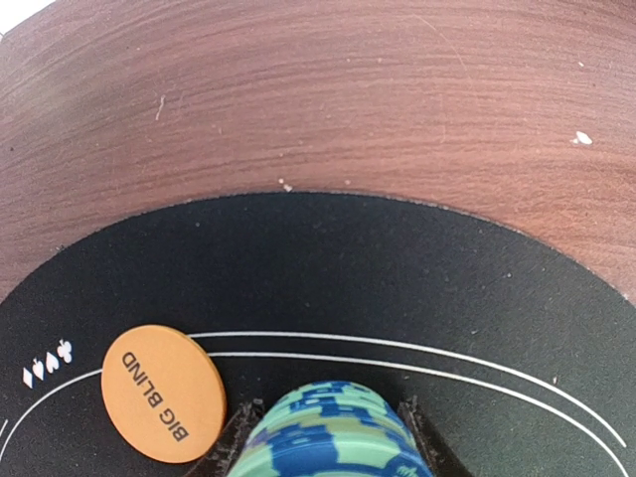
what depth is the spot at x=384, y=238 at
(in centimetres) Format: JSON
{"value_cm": 10.3}
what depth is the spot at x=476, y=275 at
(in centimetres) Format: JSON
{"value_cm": 10.0}
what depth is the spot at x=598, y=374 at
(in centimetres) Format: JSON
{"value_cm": 9.2}
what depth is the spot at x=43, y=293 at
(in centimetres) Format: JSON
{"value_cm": 10.4}
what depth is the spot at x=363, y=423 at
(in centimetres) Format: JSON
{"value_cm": 6.7}
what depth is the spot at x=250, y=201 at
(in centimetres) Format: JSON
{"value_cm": 10.7}
